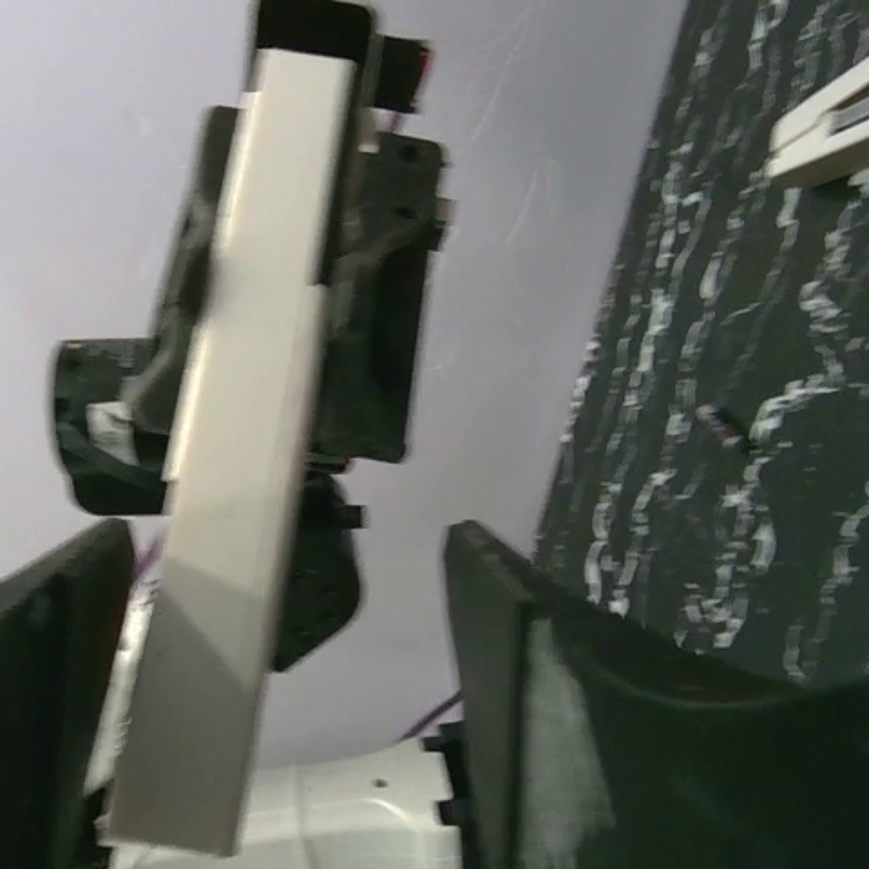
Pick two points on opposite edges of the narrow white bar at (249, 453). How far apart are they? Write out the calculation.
True size ≈ 2.3 cm
Opposite edges: (174, 441), (303, 463)
Size in the image = √((303 − 174)² + (463 − 441)²) = 131 px
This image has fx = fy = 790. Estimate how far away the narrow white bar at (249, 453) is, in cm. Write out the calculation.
Depth = focal length × true size / size in the image = 790 × 2.3 / 131 = 13.9 cm
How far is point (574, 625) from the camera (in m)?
0.091
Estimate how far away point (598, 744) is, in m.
0.070
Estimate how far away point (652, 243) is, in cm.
61.8
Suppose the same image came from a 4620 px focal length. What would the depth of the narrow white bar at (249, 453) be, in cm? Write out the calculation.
Depth = focal length × true size / size in the image = 4620 × 2.3 / 131 = 81.1 cm
